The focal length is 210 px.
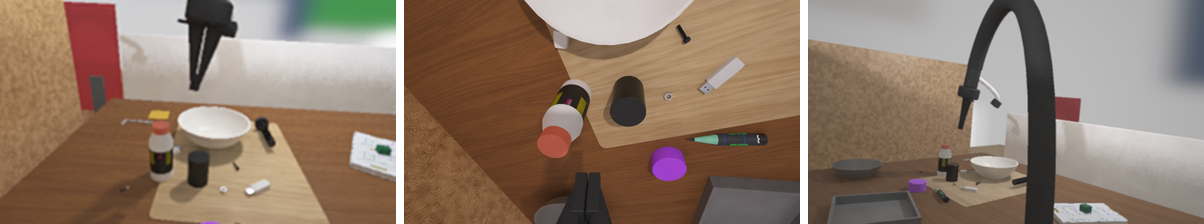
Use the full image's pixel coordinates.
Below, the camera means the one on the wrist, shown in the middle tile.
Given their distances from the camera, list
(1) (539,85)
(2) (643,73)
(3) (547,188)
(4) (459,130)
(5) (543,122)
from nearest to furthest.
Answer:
(5) (543,122) < (2) (643,73) < (1) (539,85) < (4) (459,130) < (3) (547,188)

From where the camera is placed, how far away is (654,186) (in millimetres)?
375

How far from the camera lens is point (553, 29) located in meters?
0.243

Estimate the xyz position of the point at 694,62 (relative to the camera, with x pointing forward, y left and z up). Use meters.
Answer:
(0.246, -0.108, 0.057)

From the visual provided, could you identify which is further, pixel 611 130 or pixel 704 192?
pixel 704 192

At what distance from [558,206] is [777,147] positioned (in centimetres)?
39.4

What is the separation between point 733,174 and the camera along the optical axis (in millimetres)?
339

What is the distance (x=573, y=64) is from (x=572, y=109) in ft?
0.231

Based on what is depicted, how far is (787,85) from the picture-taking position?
0.248 metres

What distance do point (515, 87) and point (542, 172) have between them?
0.175 metres

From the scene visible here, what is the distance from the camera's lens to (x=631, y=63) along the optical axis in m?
0.255

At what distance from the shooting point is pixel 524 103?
12.05 inches

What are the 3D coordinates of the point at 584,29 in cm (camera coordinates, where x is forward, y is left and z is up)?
(19.9, 1.6, 7.8)

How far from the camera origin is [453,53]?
0.275 m

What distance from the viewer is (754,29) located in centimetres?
22.0

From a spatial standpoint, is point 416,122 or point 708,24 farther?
point 416,122

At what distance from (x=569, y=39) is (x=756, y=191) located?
0.347 m
